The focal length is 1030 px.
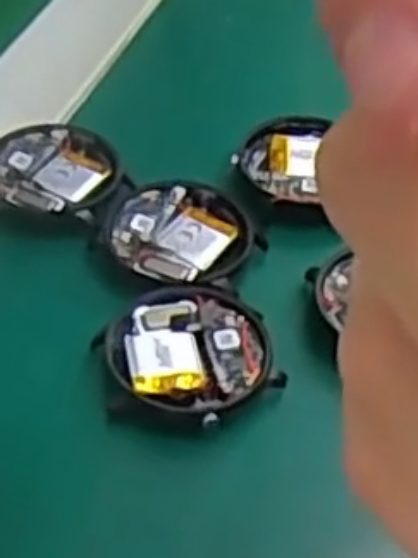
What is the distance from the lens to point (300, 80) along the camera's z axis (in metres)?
0.798

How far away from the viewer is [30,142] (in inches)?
13.44

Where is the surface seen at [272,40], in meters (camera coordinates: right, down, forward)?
(0.047, -0.178, 0.776)

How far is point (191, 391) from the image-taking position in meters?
0.276

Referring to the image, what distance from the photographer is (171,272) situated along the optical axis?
0.306 meters

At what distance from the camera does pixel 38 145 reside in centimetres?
34.1

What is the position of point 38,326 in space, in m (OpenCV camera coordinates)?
(-0.049, 0.014, 0.296)

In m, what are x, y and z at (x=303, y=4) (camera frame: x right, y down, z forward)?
(0.068, -0.200, 0.759)

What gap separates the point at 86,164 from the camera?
1.114 ft

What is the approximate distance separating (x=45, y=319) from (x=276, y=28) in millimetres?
521

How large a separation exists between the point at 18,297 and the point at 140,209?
4.8 centimetres

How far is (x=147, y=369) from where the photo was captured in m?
0.278

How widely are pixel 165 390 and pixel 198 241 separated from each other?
58 mm

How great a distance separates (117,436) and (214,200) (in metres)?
0.091

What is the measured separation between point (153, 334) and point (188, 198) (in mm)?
60

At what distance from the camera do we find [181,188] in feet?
1.077

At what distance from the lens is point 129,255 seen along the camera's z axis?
0.309 metres
